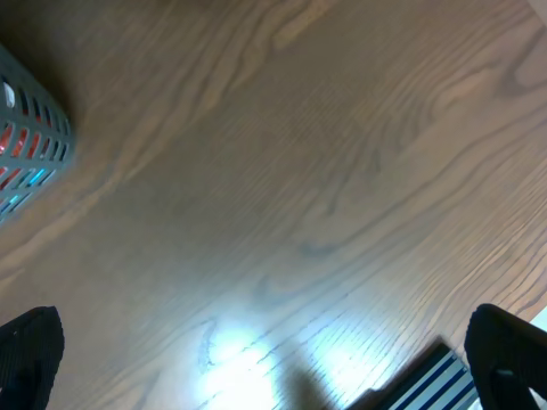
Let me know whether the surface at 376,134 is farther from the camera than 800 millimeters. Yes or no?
No.
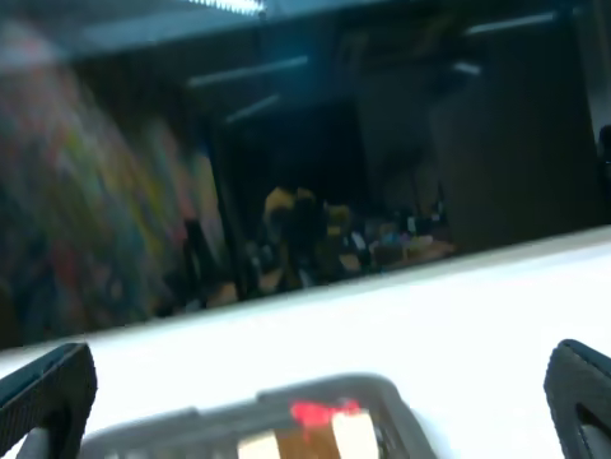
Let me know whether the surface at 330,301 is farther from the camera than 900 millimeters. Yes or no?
No.
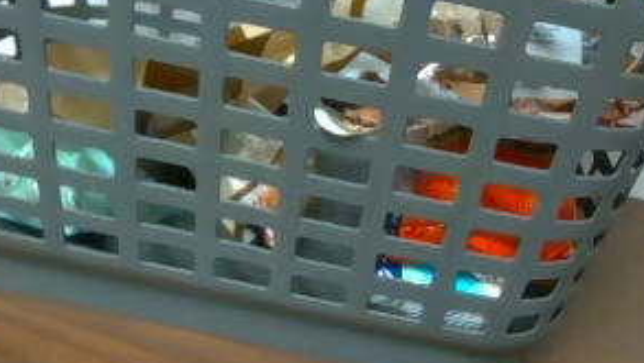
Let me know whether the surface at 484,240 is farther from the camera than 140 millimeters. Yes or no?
Yes.
